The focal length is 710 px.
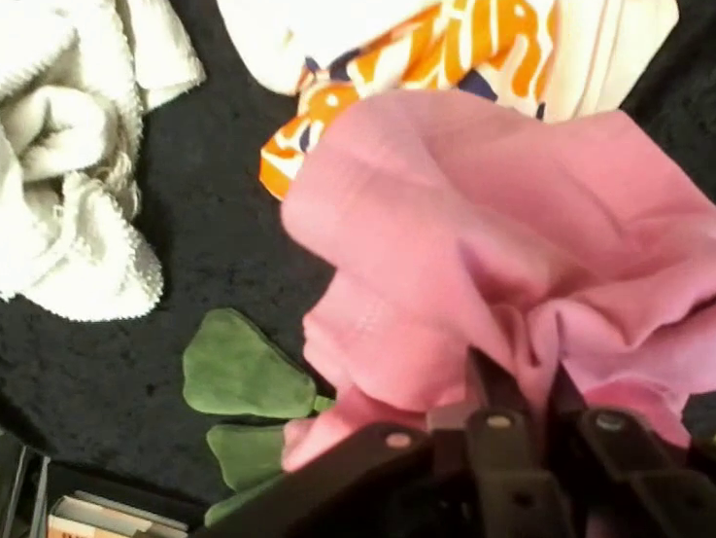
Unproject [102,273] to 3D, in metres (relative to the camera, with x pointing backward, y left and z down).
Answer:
(-0.379, 0.133, 0.003)

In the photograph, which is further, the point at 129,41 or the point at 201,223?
the point at 201,223

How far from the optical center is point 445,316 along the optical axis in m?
0.158

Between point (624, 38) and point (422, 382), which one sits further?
point (624, 38)

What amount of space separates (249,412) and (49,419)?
0.150 meters

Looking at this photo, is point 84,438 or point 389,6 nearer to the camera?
point 389,6

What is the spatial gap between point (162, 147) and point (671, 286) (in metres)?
0.311

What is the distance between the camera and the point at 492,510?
0.094m

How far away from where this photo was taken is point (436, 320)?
16.0cm

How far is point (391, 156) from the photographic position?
0.554ft

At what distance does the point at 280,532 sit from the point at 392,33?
0.236m

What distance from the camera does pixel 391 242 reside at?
6.37 inches

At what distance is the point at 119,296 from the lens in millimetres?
396

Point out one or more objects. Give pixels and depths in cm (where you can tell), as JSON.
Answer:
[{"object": "black-covered desk", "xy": [221, 233], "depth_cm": 41.0}, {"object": "gathered pink cloth", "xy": [460, 204]}, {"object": "orange-lettered cream cloth", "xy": [605, 18], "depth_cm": 31.0}]

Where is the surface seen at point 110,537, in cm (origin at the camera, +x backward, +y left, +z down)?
(-93.6, 32.4, 35.2)

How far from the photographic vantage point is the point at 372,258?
16.4 cm

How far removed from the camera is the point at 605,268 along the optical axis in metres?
0.167

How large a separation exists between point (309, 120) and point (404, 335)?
17.2 centimetres
